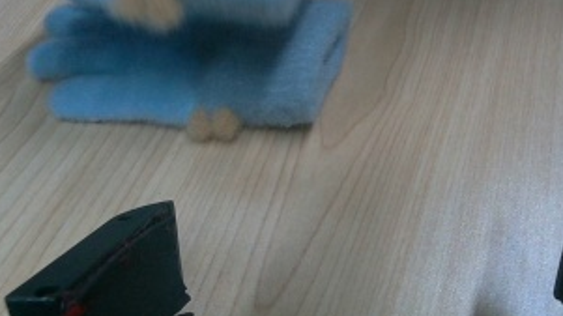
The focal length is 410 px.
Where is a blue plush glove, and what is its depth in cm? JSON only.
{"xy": [216, 75], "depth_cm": 14.5}
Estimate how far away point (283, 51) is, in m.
0.14
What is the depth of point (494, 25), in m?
0.17
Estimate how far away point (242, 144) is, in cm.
14.4
